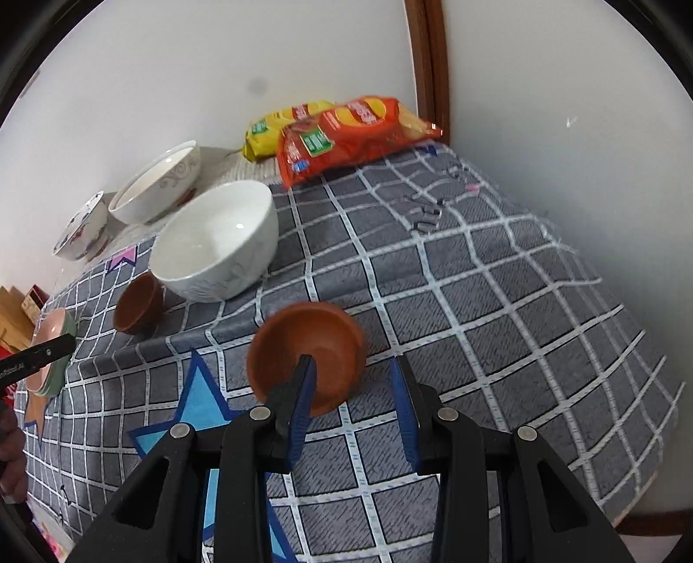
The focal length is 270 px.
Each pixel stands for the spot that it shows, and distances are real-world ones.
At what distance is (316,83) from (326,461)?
559 millimetres

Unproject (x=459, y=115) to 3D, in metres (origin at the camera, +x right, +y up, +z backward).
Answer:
(0.215, 0.326, -0.418)

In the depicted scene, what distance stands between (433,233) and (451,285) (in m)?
0.04

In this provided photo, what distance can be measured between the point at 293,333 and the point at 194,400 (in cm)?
9.9

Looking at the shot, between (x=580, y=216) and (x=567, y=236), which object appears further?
(x=567, y=236)

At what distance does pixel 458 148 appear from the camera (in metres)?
0.47

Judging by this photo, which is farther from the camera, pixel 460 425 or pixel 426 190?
pixel 426 190

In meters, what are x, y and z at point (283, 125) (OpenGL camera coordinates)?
(-0.099, 0.245, -0.363)

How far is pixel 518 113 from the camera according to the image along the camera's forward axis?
0.28 metres

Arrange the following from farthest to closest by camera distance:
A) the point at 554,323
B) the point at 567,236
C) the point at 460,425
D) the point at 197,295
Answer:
1. the point at 567,236
2. the point at 197,295
3. the point at 554,323
4. the point at 460,425

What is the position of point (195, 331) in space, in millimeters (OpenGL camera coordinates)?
(-117, -37, -183)

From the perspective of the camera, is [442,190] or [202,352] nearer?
[202,352]

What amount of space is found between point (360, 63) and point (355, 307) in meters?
0.49

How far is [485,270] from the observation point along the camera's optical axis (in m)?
0.19

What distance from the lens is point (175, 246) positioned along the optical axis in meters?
0.22

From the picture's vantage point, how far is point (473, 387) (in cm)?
13.8

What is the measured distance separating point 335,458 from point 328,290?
4.41 inches

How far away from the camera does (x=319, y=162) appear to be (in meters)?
0.28

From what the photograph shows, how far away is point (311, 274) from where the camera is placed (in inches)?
7.68

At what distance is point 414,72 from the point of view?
419mm

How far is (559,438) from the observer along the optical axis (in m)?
0.10

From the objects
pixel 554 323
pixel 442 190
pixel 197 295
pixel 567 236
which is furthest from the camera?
pixel 567 236

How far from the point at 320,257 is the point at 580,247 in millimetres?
337
